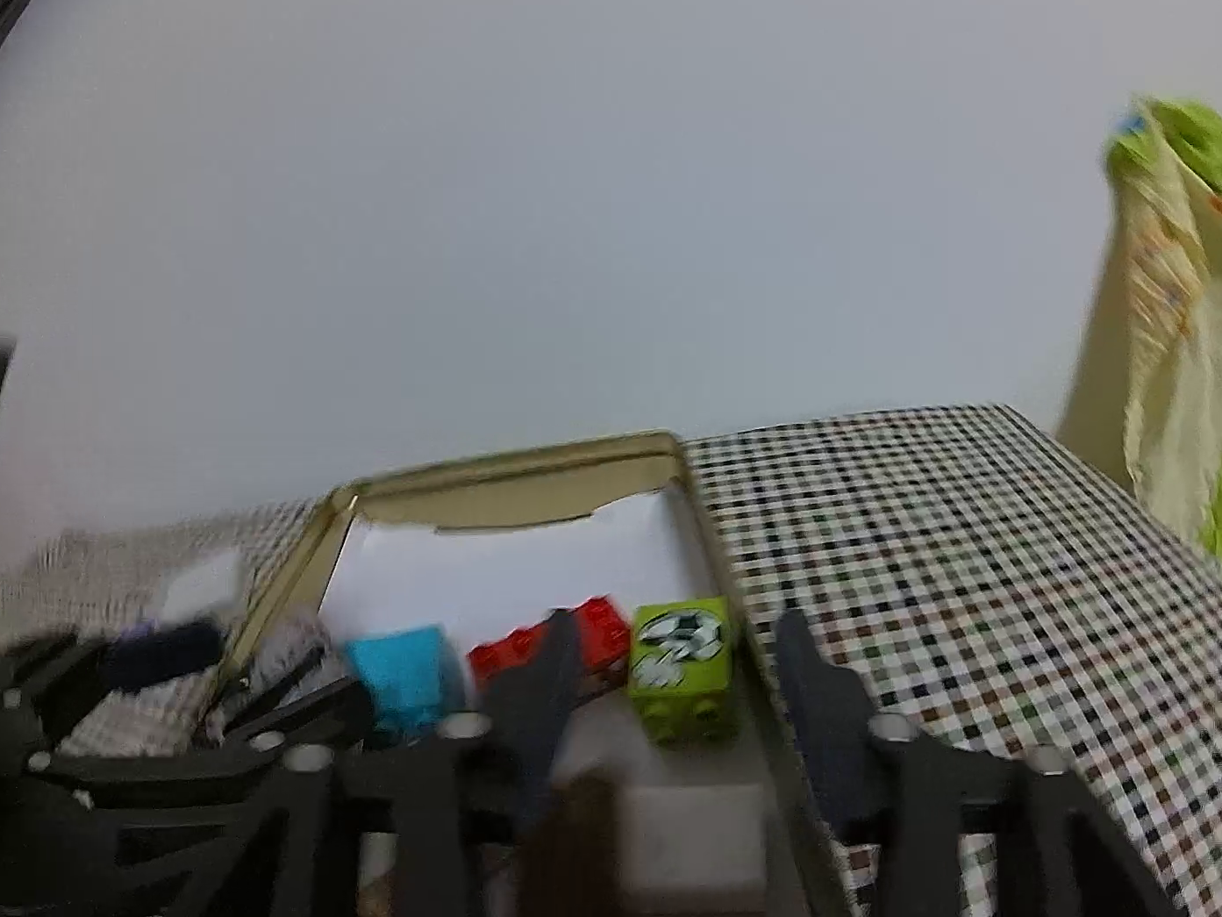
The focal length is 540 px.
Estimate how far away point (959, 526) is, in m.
0.257
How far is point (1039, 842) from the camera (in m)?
0.048
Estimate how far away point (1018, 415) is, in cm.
37.3
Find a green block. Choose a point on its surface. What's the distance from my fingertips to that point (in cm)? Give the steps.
Where the fingertips would meet: pixel (673, 631), depth ≈ 12.9 cm
Green block: pixel (679, 656), depth ≈ 16.0 cm
Forward = object depth - fingertip depth = 16.0 - 12.9 = 3.1 cm
Right of the fingertips ≈ 0.2 cm
Down from the fingertips ≈ 1.7 cm
Distance = sqrt(forward^2 + right^2 + down^2) = sqrt(3.1^2 + 0.2^2 + 1.7^2) = 3.5 cm
